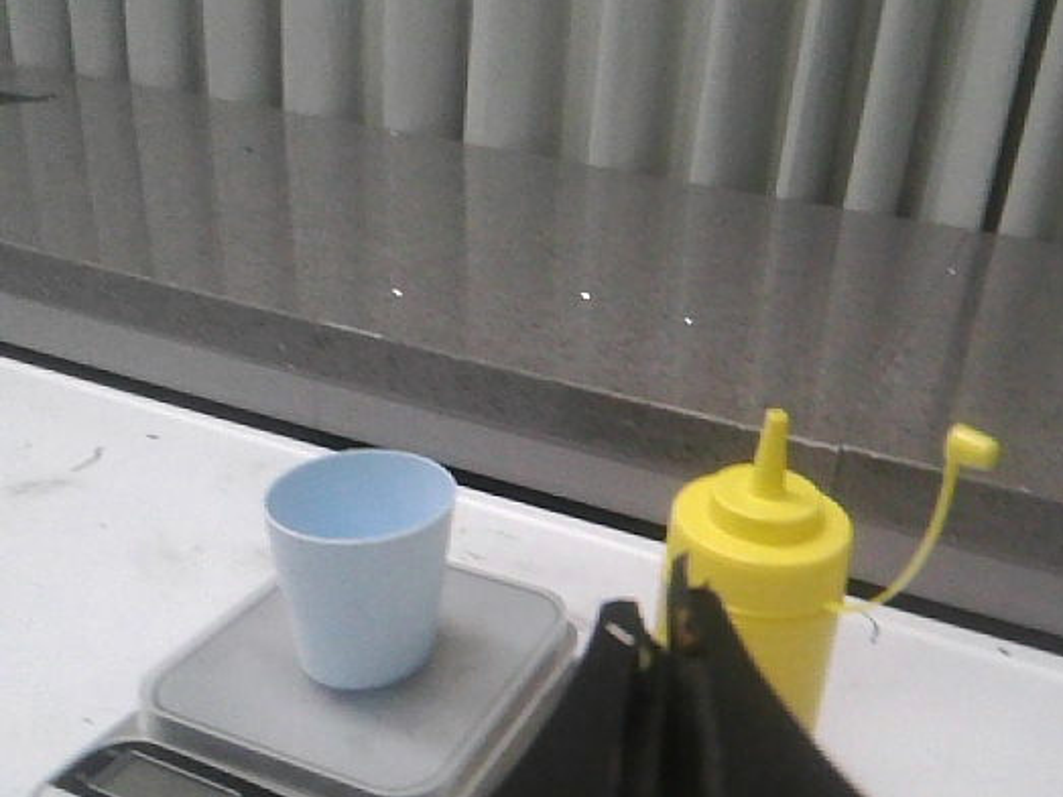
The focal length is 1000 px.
Is the cup seen at <362, 562> more than 10 cm wide, edge to edge? (Y/N)
N
Checking: how far is the scale seen at <307, 749> from the yellow bottle seen at <767, 582>?
approximately 20.5 cm
Need to know how long the cup seen at <362, 562> is before moving on.
approximately 10.1 cm
Which one is closer to the lens, the yellow bottle seen at <767, 582> or the scale seen at <307, 749>, in this image?
the yellow bottle
